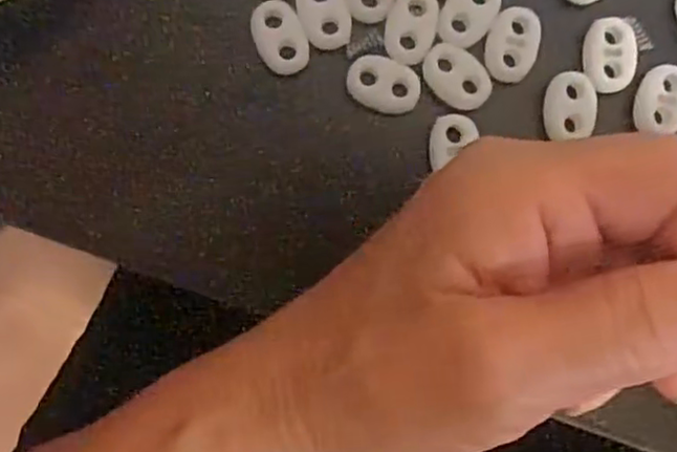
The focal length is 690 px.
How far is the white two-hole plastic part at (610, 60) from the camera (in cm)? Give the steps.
Edges: (609, 17), (609, 94)
Physical size ~ 2.3 cm
Size in the image = 94 - 17 = 77 px
Depth = focal length * physical size / size in the image = 690 * 2.3 / 77 = 20.6 cm
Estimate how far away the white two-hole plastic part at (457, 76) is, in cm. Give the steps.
Edges: (430, 50), (483, 103)
Physical size ~ 2.3 cm
Size in the image = sqrt((483 - 430)**2 + (103 - 50)**2) = 75 px
Depth = focal length * physical size / size in the image = 690 * 2.3 / 75 = 21.2 cm
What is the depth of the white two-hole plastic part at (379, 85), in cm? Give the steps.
Edges: (346, 84), (420, 84)
Physical size ~ 2.3 cm
Size in the image = 420 - 346 = 74 px
Depth = focal length * physical size / size in the image = 690 * 2.3 / 74 = 21.4 cm
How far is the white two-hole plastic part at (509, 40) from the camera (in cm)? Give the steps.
Edges: (512, 6), (512, 83)
Physical size ~ 2.3 cm
Size in the image = 83 - 6 = 77 px
Depth = focal length * physical size / size in the image = 690 * 2.3 / 77 = 20.6 cm
